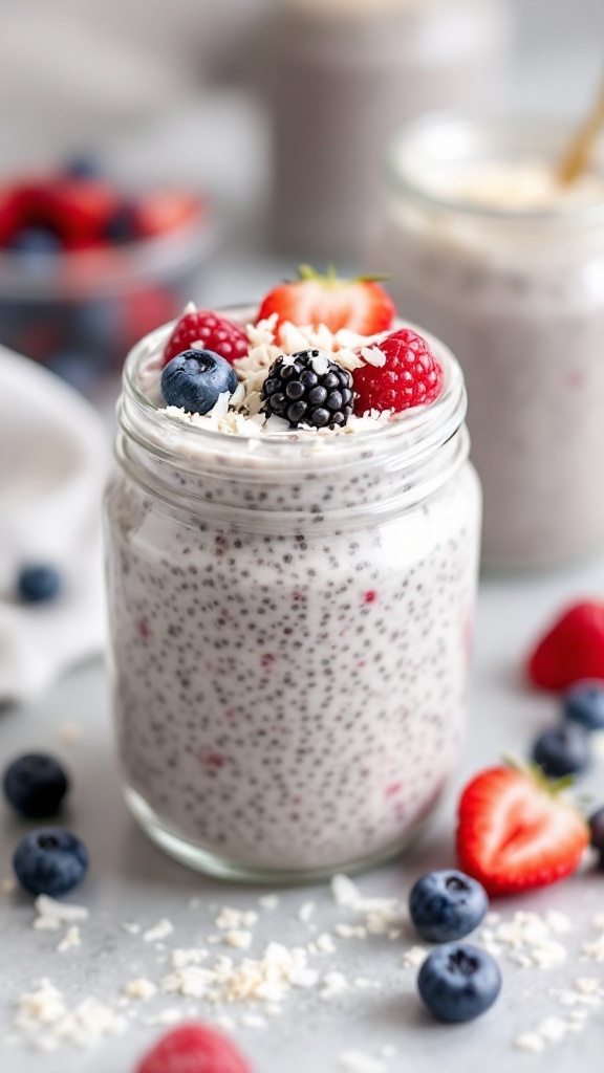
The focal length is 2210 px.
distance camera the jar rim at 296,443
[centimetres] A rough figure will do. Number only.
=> 44
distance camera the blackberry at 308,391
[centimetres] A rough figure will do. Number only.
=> 44
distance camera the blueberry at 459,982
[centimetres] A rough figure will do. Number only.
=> 44
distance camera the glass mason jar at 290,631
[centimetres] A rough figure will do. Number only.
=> 45
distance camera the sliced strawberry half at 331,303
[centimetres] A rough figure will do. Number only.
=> 47
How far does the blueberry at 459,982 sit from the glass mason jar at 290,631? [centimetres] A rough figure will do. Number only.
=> 8
